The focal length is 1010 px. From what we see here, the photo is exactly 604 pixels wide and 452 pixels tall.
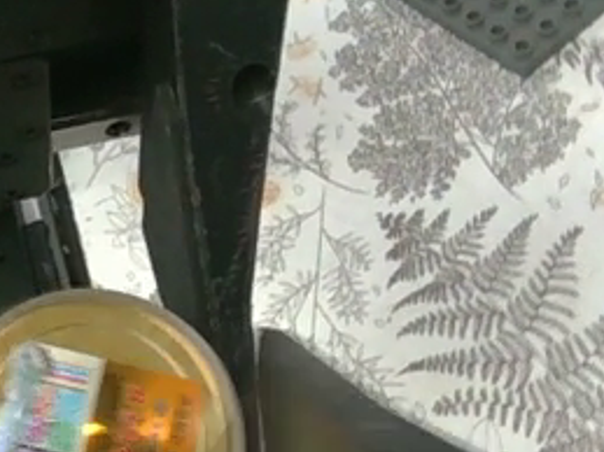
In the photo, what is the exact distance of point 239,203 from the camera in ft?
0.58

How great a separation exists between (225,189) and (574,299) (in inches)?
12.60

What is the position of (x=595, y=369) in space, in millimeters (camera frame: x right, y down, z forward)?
(117, 59, 449)

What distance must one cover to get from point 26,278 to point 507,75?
0.27 meters

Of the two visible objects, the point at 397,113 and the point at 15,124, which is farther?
the point at 397,113

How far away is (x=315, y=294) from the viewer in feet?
1.63

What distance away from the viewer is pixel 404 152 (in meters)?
0.52

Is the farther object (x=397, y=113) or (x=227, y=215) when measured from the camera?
(x=397, y=113)

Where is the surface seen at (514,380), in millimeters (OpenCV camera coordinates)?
(86, 65, 454)

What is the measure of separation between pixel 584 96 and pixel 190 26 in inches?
15.23

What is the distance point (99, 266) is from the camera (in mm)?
535

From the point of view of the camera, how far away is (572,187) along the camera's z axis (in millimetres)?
494

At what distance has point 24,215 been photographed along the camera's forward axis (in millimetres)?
554

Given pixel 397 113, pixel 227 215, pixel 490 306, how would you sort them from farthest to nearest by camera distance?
pixel 397 113 > pixel 490 306 > pixel 227 215

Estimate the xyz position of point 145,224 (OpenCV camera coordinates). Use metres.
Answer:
(-0.031, 0.000, 0.200)

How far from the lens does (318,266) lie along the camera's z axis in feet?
1.65

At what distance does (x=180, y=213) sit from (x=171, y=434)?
0.181ft

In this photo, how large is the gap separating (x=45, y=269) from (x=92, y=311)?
0.41 m

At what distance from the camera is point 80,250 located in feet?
1.78

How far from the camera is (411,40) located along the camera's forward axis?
55.8 centimetres

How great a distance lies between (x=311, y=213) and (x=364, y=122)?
2.29 inches

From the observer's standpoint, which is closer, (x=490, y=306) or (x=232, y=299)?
(x=232, y=299)

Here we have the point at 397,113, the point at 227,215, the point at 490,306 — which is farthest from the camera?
the point at 397,113
